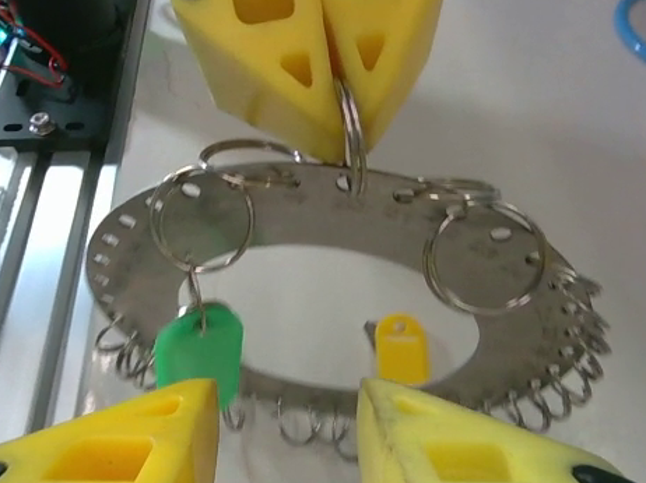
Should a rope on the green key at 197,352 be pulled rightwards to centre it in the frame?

Yes

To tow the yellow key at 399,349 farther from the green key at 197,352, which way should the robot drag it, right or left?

Right

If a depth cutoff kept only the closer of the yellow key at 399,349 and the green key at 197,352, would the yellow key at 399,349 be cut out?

Yes

